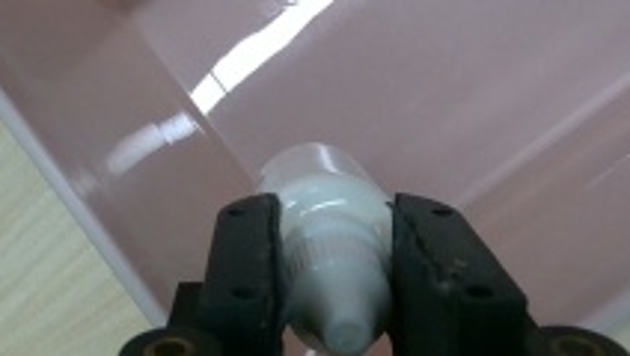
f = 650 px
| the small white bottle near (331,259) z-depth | 0.092m. |
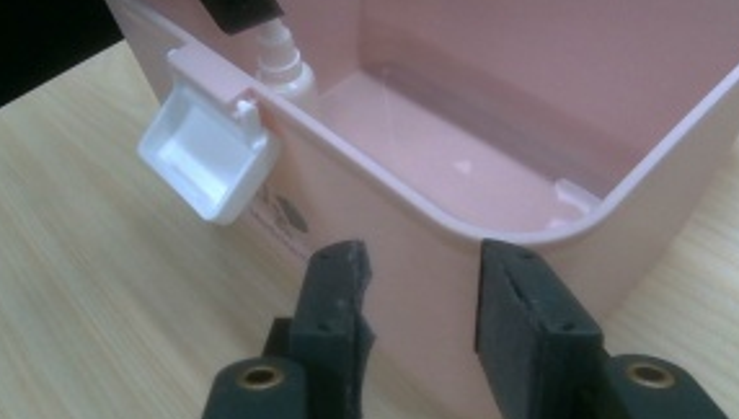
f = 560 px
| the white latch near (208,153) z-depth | 0.172m. |
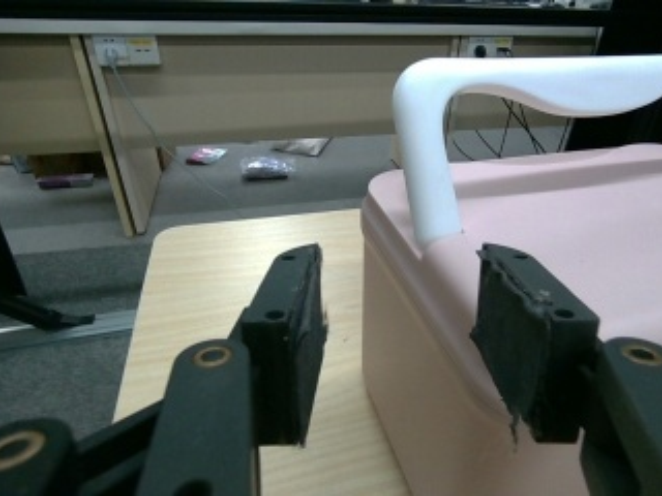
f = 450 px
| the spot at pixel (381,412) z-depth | 0.269m. |
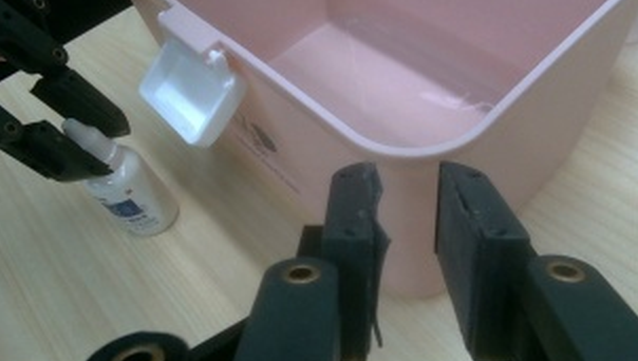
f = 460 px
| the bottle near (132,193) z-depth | 0.248m. |
